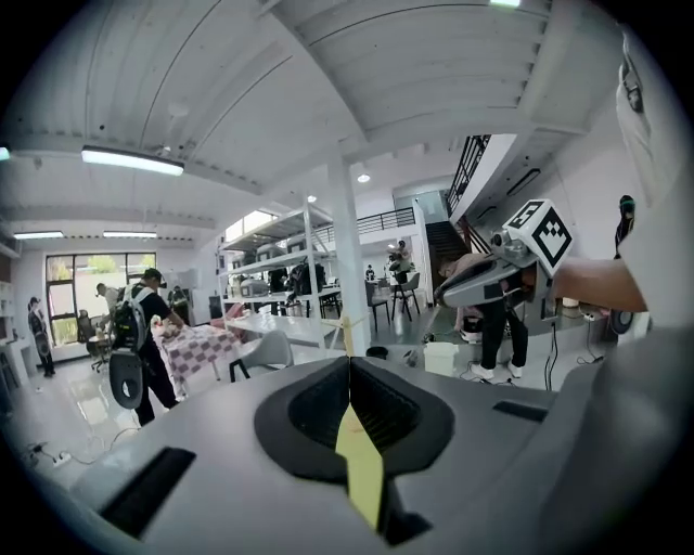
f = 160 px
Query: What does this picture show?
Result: It shows a wide fisheye view from a gripper of people working in a large white room with tables, shelves and a staircase.
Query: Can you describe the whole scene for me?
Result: This is a fisheye view of a bright, white workshop-like room with a high ceiling, shelving, chairs and a staircase up to a railed upper level. Several people are around the room, including one on the left wearing a backpack-like rig beside a table with a checked cloth. A grey gripper fills the foreground, and another device with a black-and-white marker cube is on the right.
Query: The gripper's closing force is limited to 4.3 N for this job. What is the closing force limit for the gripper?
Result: 4.3 N
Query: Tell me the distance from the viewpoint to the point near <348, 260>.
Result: 1.80 m.
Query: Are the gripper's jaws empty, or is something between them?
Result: There is a yellow strip-like piece between the dark jaws.
